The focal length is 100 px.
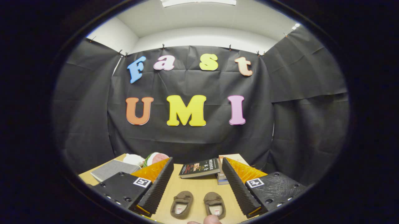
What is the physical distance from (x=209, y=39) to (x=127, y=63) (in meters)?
1.150

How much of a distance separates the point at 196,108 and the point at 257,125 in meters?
0.636

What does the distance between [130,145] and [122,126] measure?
0.251 metres

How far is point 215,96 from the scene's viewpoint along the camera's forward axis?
0.913 meters

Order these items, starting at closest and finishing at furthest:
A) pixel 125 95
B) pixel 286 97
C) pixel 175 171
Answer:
pixel 175 171
pixel 286 97
pixel 125 95

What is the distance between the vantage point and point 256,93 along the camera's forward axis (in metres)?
0.927

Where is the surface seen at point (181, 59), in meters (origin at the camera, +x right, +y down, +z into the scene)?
(-0.223, -0.665, 0.915)

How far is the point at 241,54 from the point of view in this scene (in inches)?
37.42

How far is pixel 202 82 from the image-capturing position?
0.908m

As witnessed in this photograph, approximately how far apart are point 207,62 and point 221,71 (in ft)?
0.586

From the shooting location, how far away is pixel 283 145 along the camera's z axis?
2.176ft

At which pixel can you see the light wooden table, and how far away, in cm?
[199,186], 42.4 cm

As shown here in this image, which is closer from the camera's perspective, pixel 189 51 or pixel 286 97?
pixel 286 97

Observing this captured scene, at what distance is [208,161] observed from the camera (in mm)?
614

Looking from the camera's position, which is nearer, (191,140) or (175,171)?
(175,171)

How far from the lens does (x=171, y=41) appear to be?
908 millimetres

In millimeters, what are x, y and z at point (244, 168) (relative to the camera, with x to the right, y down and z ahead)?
(55, 80, 101)

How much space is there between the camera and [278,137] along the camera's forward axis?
77.4cm
